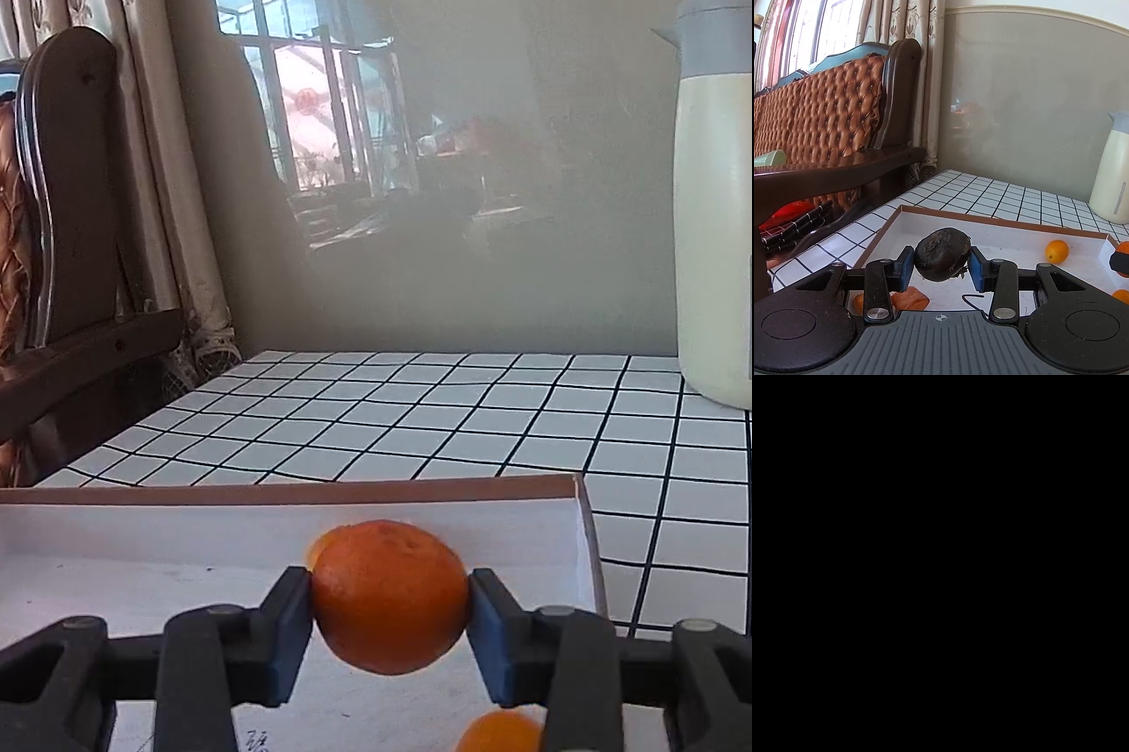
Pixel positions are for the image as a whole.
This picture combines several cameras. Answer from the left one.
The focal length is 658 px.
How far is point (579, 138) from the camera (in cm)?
48.8
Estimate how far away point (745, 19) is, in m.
0.292
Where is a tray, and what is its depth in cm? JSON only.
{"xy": [284, 492], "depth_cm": 29.2}
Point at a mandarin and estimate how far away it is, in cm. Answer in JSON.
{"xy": [391, 595], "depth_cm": 12.6}
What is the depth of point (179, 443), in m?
0.482
